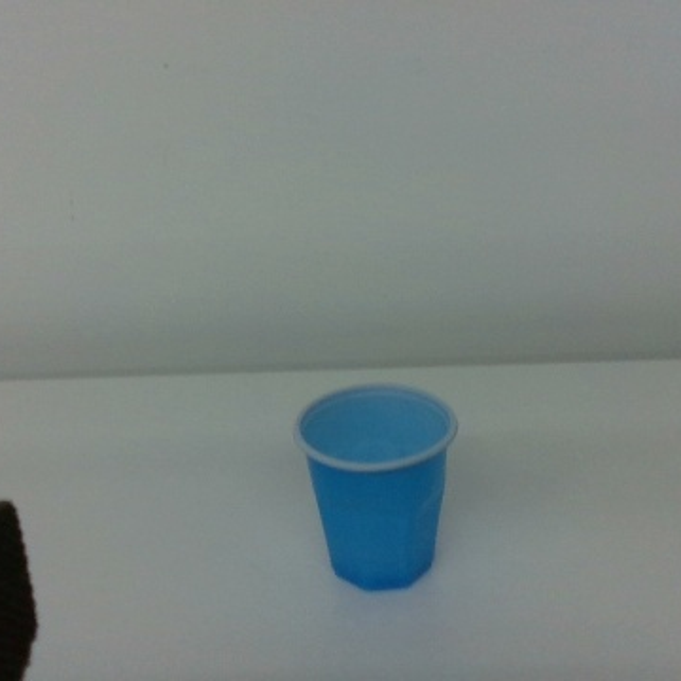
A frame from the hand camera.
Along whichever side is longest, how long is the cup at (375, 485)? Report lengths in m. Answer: That's around 0.089m.
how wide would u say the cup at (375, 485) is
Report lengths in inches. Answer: 2.2in wide.
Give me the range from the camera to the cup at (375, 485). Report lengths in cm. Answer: 34.3cm, roughly.
